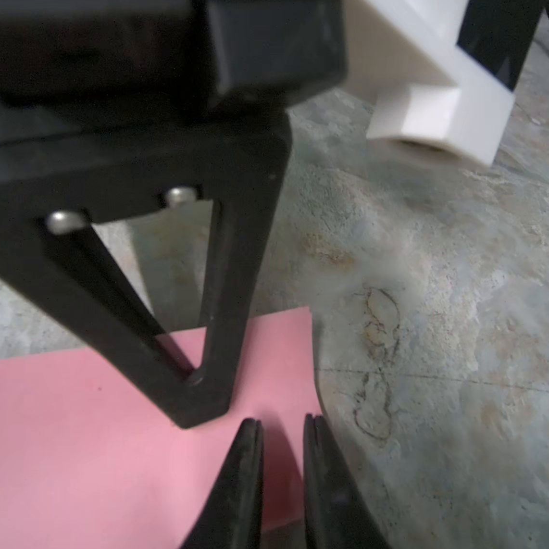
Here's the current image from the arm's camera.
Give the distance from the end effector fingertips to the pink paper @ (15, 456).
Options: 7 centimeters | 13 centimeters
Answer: 7 centimeters
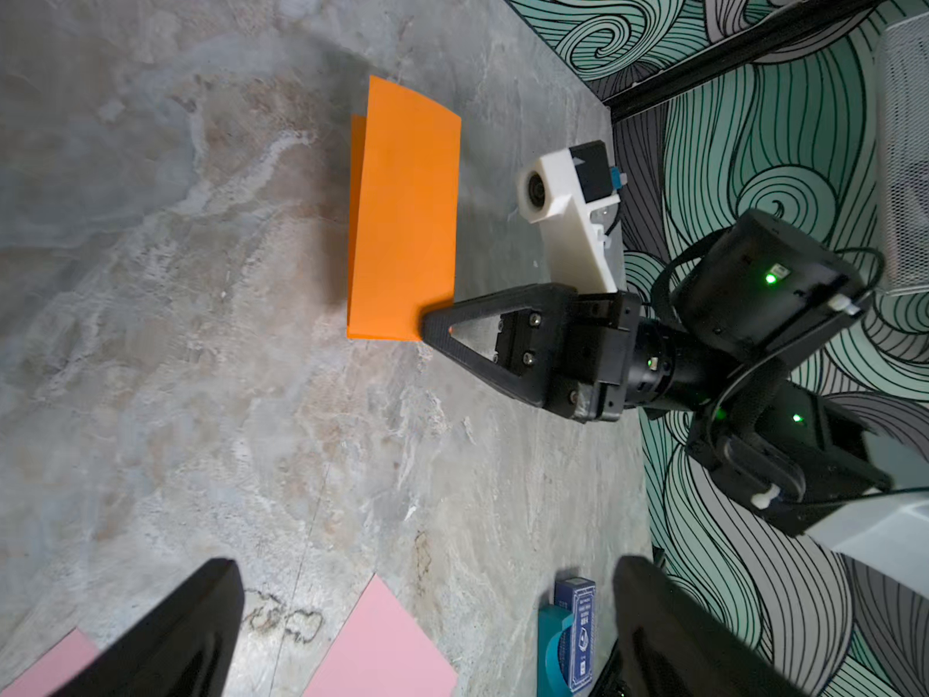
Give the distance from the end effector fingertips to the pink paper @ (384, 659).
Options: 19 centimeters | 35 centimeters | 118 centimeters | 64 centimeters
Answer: 19 centimeters
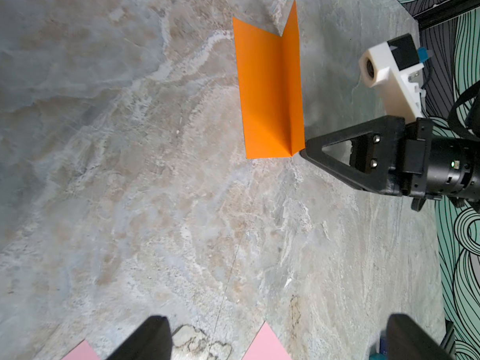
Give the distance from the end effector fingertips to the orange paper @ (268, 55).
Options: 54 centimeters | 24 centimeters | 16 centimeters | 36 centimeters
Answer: 24 centimeters
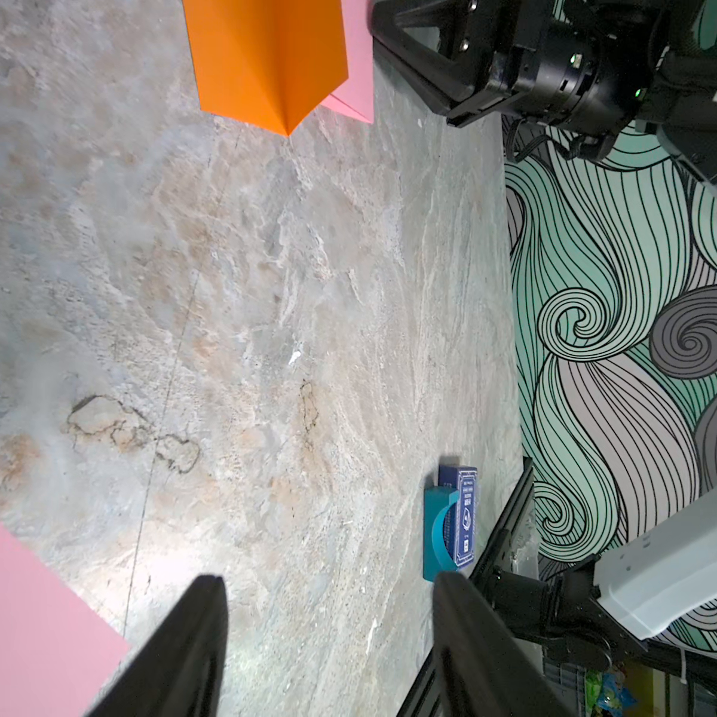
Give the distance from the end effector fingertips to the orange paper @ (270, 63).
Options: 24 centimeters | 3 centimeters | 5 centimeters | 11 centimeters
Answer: 24 centimeters
